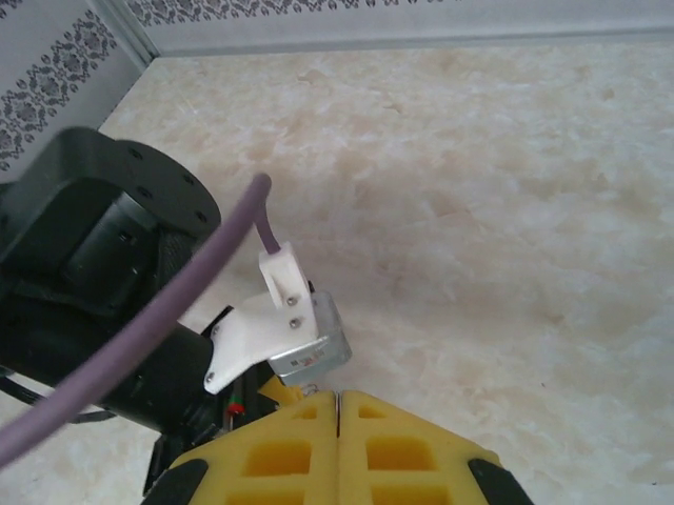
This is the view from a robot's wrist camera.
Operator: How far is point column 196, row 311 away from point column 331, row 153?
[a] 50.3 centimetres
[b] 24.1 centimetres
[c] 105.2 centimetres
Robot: b
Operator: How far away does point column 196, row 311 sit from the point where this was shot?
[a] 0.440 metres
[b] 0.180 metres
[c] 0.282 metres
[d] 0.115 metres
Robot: a
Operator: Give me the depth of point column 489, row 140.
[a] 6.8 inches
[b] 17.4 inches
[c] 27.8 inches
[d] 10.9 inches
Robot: b
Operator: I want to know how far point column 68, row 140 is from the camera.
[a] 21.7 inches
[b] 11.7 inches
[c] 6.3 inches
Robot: c
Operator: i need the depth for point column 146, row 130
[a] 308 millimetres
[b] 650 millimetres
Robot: b
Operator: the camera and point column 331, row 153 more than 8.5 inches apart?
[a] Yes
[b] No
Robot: a
